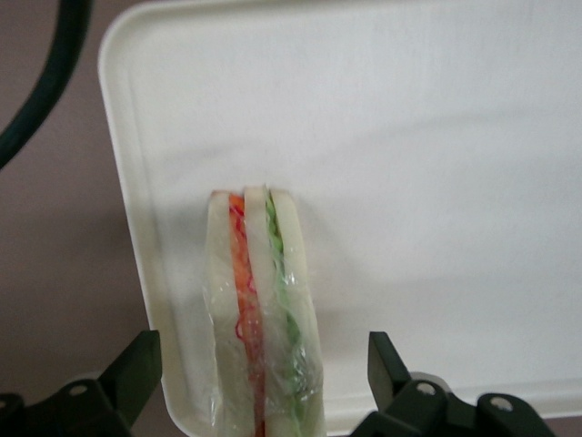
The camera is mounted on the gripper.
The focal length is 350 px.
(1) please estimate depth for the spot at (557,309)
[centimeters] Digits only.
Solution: 22.6
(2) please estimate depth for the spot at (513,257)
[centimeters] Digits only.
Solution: 21.9
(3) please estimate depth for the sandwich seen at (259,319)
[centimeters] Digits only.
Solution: 15.6
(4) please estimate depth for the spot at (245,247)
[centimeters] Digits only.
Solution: 17.0
